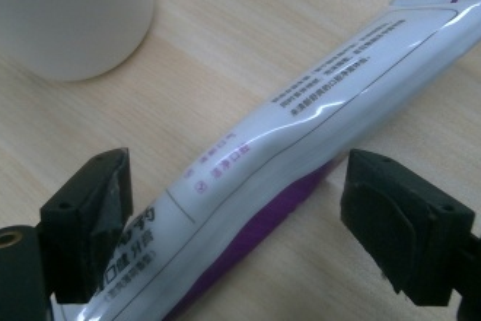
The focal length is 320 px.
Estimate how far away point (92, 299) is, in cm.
7.9
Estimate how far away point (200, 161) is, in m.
0.10
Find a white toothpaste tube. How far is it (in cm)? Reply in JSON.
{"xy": [236, 191], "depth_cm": 9.4}
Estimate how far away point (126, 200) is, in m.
0.09
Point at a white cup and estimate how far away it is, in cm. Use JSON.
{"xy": [66, 18], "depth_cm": 10.4}
